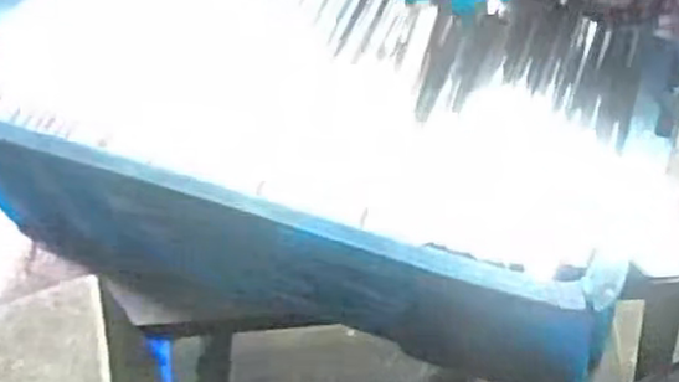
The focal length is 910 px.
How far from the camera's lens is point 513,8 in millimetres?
503

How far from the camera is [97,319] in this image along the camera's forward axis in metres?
0.435

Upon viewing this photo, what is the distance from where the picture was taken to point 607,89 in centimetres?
50.3

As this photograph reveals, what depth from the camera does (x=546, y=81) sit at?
51.6 centimetres

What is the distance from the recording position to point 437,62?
0.570 meters

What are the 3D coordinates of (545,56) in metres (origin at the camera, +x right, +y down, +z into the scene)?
(0.118, -0.077, 0.510)

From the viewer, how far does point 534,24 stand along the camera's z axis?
19.82 inches

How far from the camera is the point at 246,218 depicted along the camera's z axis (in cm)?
49.7

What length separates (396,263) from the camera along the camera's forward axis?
0.460 meters

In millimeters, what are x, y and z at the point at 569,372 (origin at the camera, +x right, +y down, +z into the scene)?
(147, 116, 570)

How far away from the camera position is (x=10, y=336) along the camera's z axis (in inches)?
17.38
